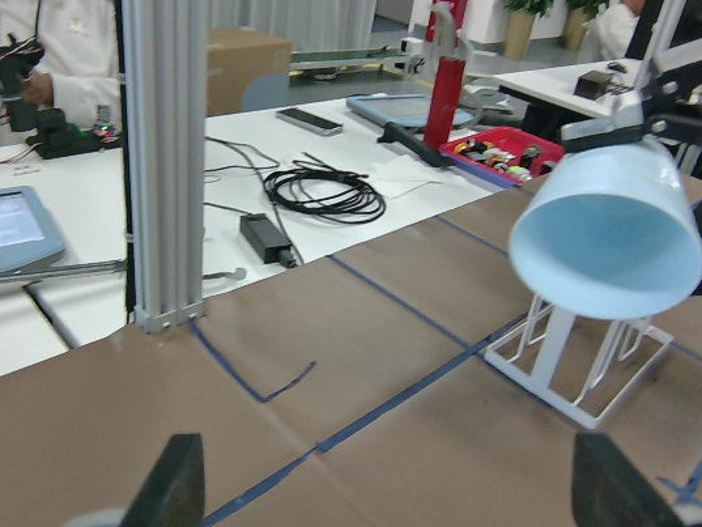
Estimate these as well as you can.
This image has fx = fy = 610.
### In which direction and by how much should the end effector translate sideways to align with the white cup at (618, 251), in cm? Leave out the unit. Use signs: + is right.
16

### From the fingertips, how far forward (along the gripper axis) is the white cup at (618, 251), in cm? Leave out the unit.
23

